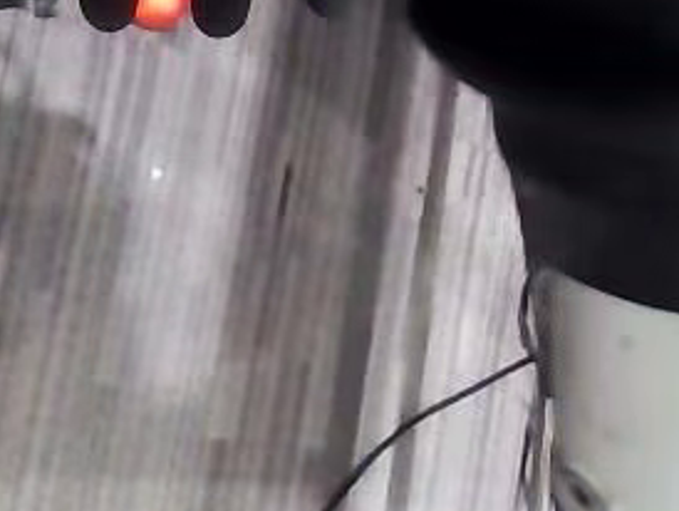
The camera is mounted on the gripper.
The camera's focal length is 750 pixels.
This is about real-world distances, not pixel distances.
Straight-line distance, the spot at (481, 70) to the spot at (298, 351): 49 centimeters.
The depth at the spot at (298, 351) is 55 centimeters.
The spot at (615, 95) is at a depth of 7 centimeters.
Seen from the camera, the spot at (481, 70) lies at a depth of 8 centimeters.
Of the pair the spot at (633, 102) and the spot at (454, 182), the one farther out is the spot at (454, 182).
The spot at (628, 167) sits 7 centimeters from the camera.
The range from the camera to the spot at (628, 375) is 10 centimeters.
